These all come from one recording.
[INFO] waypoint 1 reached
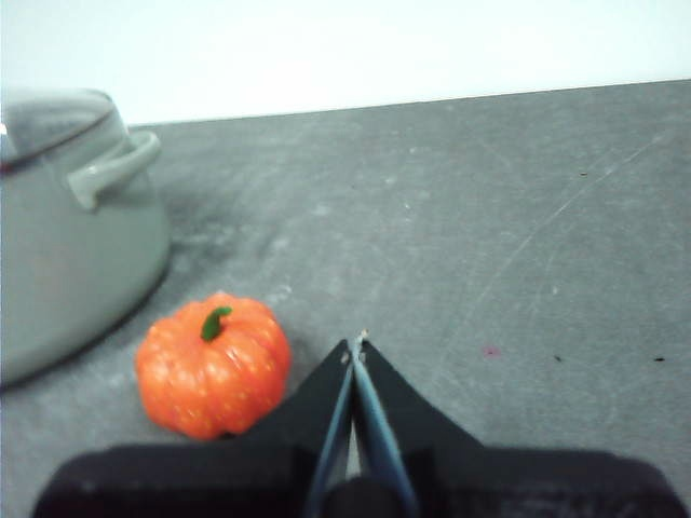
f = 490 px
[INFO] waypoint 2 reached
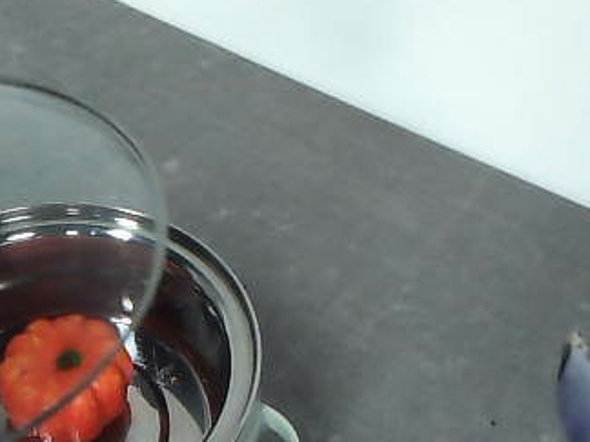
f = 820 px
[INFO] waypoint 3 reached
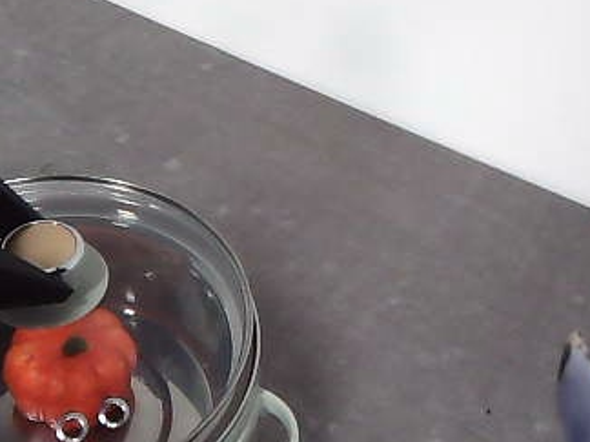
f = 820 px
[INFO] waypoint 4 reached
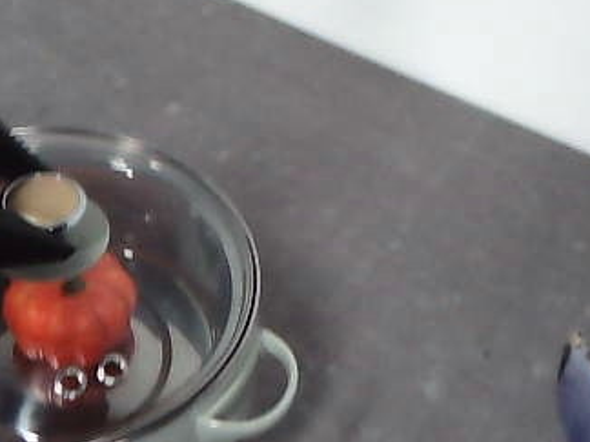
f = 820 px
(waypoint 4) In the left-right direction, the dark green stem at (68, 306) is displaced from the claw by 5.0 in left.
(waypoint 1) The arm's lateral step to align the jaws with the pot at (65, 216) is 6.9 in left.
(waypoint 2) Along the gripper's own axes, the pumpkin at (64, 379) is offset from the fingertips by 4.9 in left, 8.0 in down and 12.0 in forward.
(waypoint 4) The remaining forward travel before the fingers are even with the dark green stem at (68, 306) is 13.2 in.
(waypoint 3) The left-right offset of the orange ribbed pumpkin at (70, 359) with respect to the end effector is 5.0 in left.
